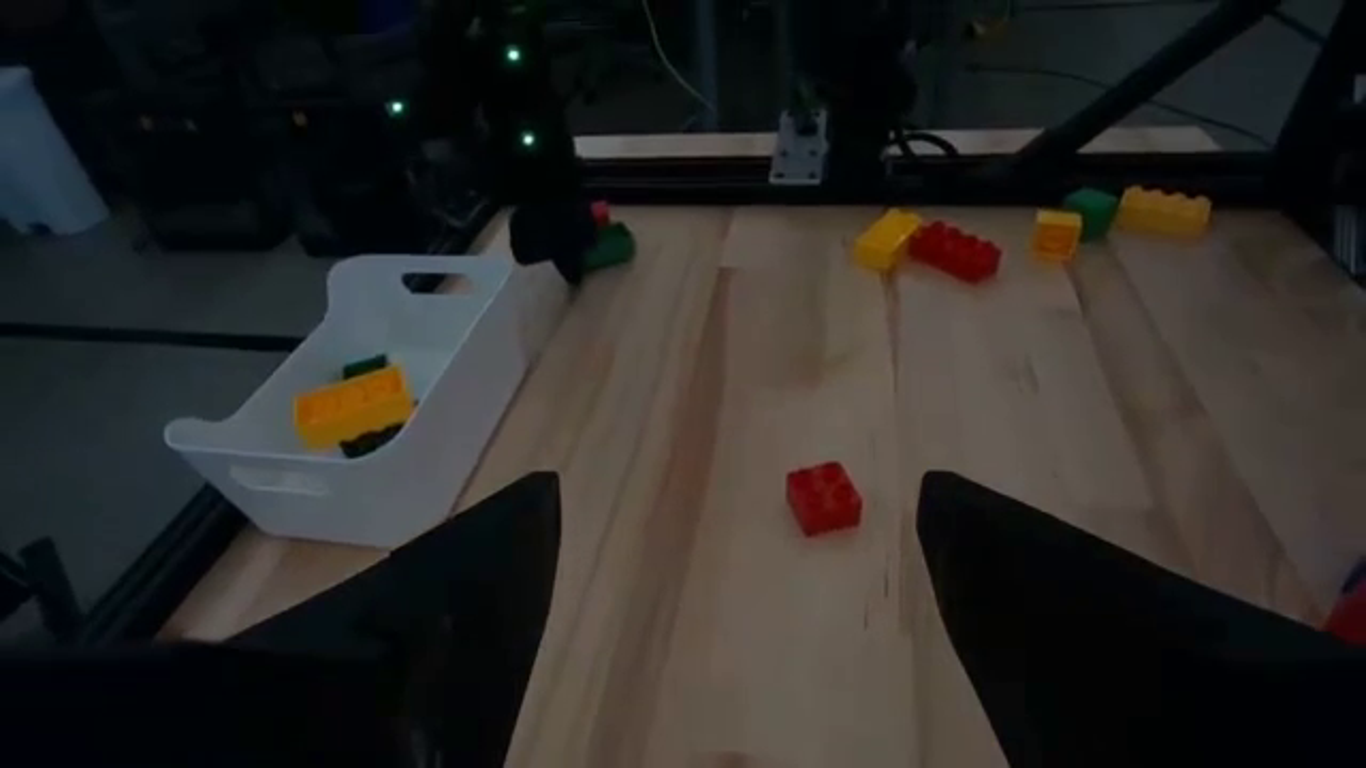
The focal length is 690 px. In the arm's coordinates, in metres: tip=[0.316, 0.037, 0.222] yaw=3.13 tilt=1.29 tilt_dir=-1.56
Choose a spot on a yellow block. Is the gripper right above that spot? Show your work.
Yellow block: at (363, 404)
Spot straight below the gripper: below the picture
Offset right in the picture: about -0.216 m
Offset up in the picture: about 0.248 m
Picture right, in the arm's axes = (cos(yaw), sin(yaw)) = (cos(3.13), sin(3.13)) = (-1.000, 0.012)
Picture up, in the arm's axes = (-sin(yaw), cos(yaw)) = (-0.012, -1.000)
Move = offset right * picture right + offset up * picture up = -0.216 * (-1.000, 0.012) + 0.248 * (-0.012, -1.000) = (0.213, -0.251) m
Target = tip + move = (0.316, 0.037) + (0.213, -0.251) = (0.529, -0.214) m
Length of the move = sqrt(0.213^2 + (-0.251)^2) = 0.329 m
Lined up (within 0.02 m)? 0.329 >= 0.02, so no
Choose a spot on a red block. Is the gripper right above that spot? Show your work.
Red block: at (822, 498)
Spot straight below the gripper: below the picture
Offset right in the picture: about 0.047 m
Offset up in the picture: about 0.189 m
Picture right, in the arm's axes = (cos(yaw), sin(yaw)) = (cos(3.13), sin(3.13)) = (-1.000, 0.012)
Picture up, in the arm's axes = (-sin(yaw), cos(yaw)) = (-0.012, -1.000)
Move = offset right * picture right + offset up * picture up = 0.047 * (-1.000, 0.012) + 0.189 * (-0.012, -1.000) = (-0.049, -0.188) m
Target = tip + move = (0.316, 0.037) + (-0.049, -0.188) = (0.267, -0.151) m
Length of the move = sqrt((-0.049)^2 + (-0.188)^2) = 0.194 m
Lined up (within 0.02 m)? 0.194 >= 0.02, so no
